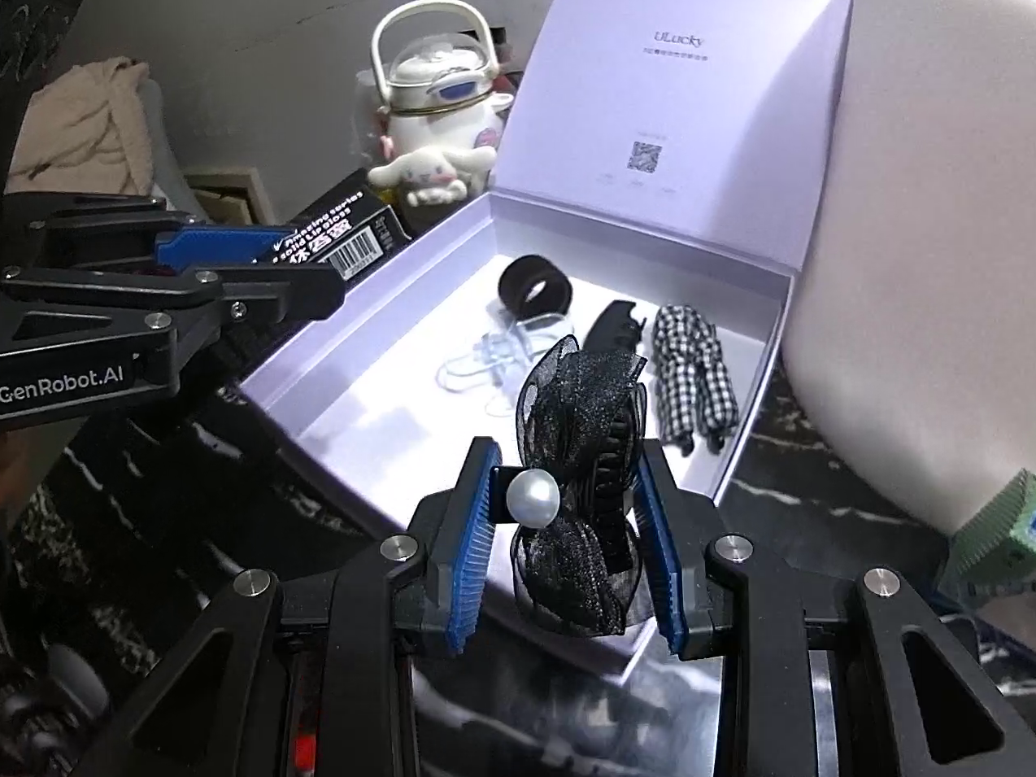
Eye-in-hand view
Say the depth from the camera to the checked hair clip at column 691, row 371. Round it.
about 10 in
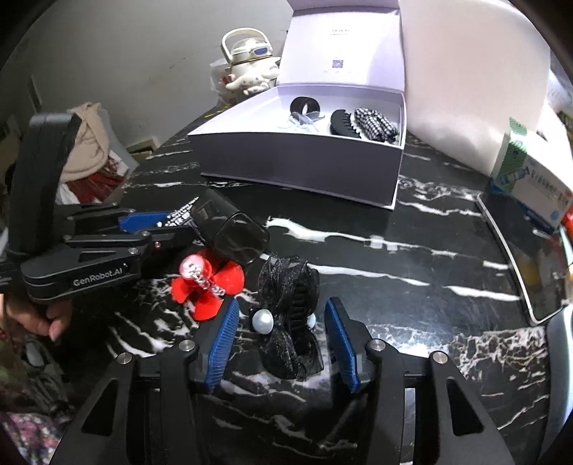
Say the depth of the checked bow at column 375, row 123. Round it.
about 9 in
